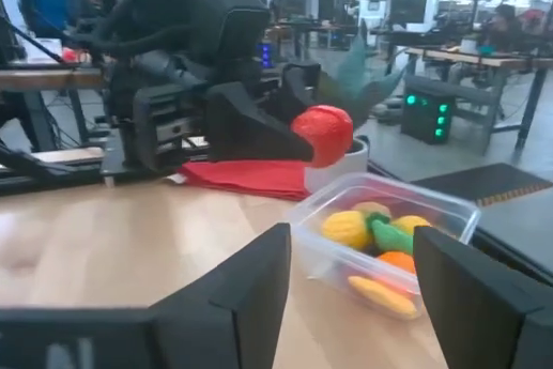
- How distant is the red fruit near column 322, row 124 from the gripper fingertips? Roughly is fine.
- roughly 146 millimetres
